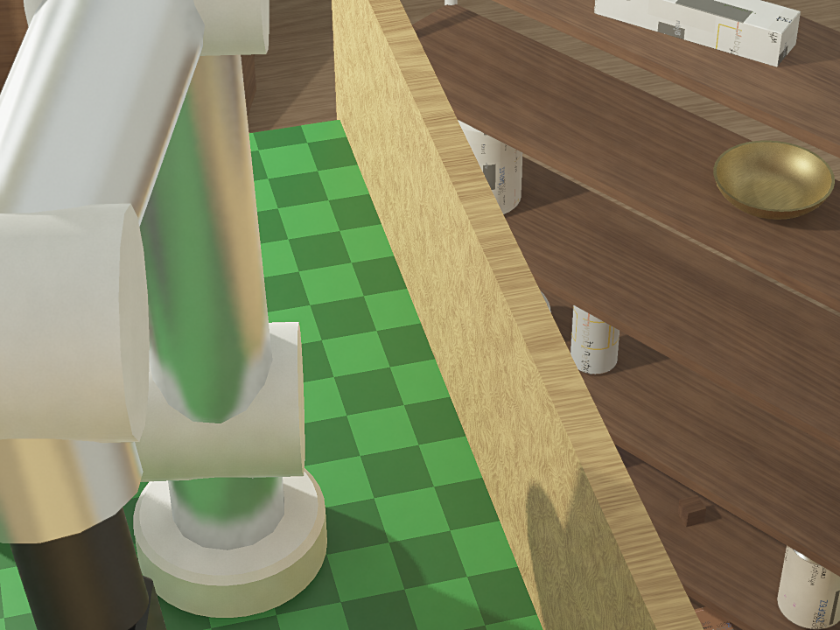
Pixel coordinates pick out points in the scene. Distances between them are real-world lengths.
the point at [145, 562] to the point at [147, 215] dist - 11.1 inches
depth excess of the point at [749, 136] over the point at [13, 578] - 77.4 inches
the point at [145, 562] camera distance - 41.2 inches
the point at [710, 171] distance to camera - 73.0 inches
